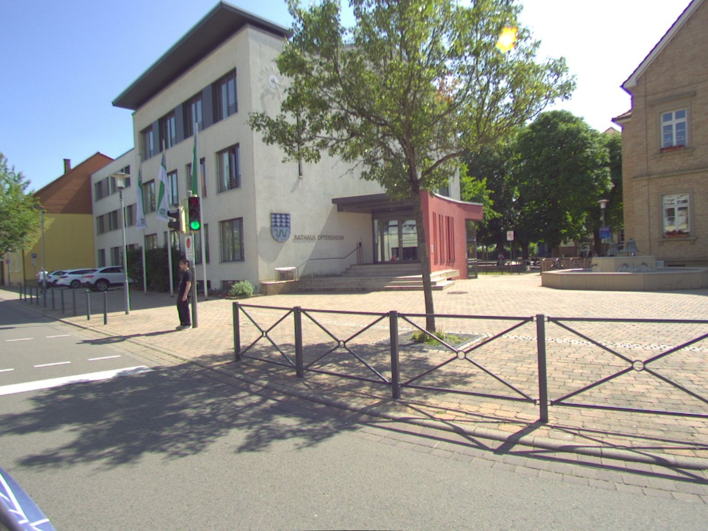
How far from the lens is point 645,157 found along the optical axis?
22.6 meters

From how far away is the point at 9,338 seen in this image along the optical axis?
34.6ft

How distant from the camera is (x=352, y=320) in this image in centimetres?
1092

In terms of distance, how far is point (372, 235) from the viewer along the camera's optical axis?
2397 centimetres

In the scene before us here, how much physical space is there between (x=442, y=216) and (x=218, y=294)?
39.6 ft

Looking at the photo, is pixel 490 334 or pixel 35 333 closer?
pixel 490 334

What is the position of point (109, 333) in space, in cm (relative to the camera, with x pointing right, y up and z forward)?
(-589, -159, 1062)

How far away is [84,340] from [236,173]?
1405 centimetres

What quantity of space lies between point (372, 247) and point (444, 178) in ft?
54.1

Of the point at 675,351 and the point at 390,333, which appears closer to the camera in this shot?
the point at 675,351

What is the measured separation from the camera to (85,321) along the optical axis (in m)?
13.6

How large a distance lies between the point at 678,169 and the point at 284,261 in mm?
19669

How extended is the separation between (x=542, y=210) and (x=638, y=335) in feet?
118

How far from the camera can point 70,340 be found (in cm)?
997

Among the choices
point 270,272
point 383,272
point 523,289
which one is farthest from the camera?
point 383,272

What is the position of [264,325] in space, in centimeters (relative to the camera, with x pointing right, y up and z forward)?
(-220, -142, 1088)

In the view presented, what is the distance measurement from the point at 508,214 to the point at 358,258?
2222 centimetres

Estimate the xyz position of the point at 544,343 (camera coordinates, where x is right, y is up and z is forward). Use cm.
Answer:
(318, -126, 735)

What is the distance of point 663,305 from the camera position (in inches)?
428

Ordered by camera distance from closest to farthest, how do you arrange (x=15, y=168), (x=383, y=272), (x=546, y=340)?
(x=546, y=340), (x=383, y=272), (x=15, y=168)

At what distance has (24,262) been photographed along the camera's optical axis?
137ft

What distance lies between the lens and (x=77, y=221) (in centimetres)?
4481

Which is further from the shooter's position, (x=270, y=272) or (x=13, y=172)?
(x=13, y=172)
